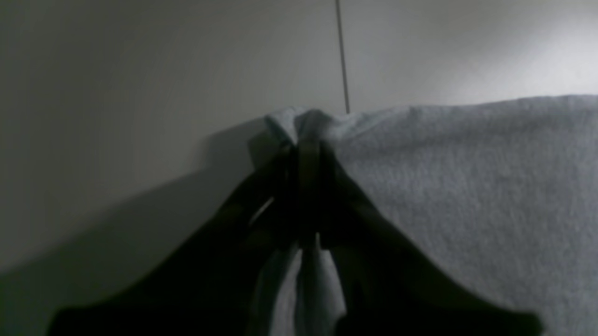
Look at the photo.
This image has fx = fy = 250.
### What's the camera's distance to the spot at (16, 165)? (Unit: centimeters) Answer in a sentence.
The distance from the camera to the spot at (16, 165) is 11.0 centimeters.

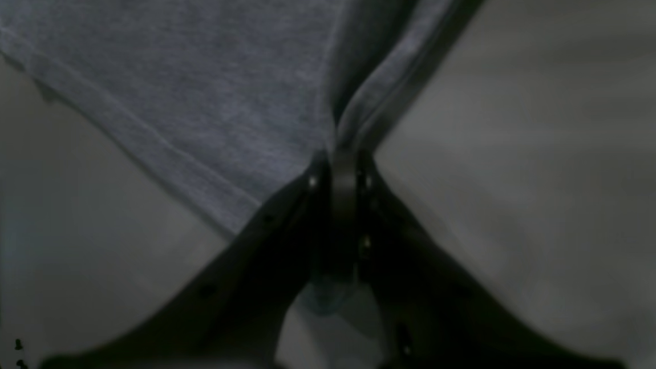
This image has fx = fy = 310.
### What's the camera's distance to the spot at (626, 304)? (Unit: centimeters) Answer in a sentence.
The distance from the camera to the spot at (626, 304) is 9.8 centimeters.

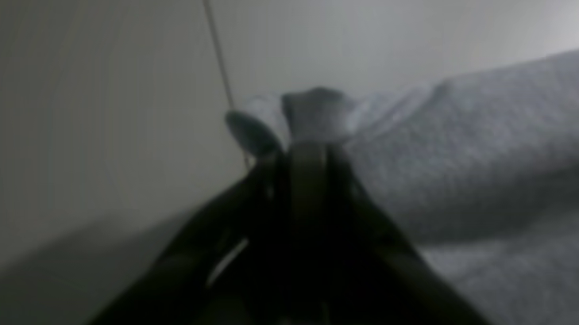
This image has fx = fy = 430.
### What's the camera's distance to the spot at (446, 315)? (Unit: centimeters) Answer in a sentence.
The distance from the camera to the spot at (446, 315) is 6.1 centimeters.

